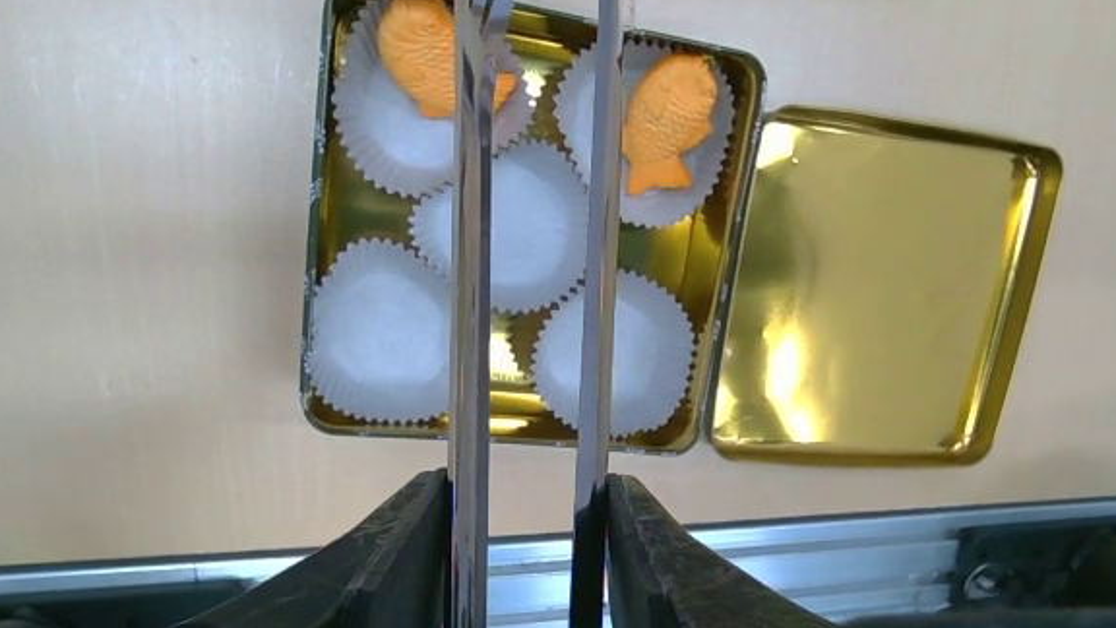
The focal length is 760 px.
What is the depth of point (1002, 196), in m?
0.397
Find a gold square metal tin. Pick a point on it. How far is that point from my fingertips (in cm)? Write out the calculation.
Where the fingertips would meet: pixel (527, 489), depth ≈ 14.9 cm
Gold square metal tin: pixel (894, 235), depth ≈ 39.0 cm
Ahead = object depth - fingertip depth = 39.0 - 14.9 = 24.1 cm
Right of the fingertips ≈ 18.0 cm
Down from the fingertips ≈ -10.4 cm
Straight-line distance = √(ahead² + right² + down²) = √(24.1² + 18.0² + (-10.4)²) = 31.8 cm
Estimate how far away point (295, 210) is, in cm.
32.4
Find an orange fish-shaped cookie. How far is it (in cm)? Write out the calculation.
Pixel: (675, 95)
Edge pixels: (659, 187), (679, 54)
Size in pixels = √((679 - 659)² + (187 - 54)²) = 134 px
Physical size ≈ 5.2 cm
Distance from the camera = focal length · physical size / size in pixels = 760 · 5.2 / 134 = 29.5 cm
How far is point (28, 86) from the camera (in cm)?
29.0
